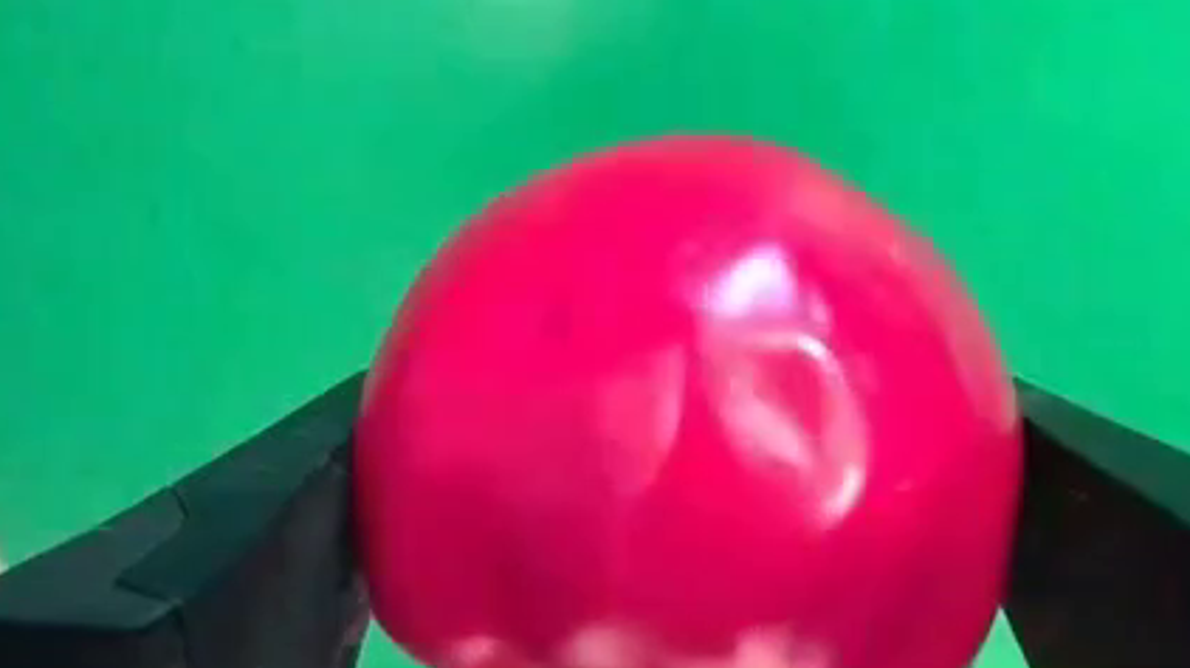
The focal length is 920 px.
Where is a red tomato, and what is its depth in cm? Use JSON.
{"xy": [689, 435], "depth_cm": 8.2}
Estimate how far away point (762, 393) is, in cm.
8.3
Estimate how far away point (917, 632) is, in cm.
8.6
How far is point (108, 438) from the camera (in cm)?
25.1
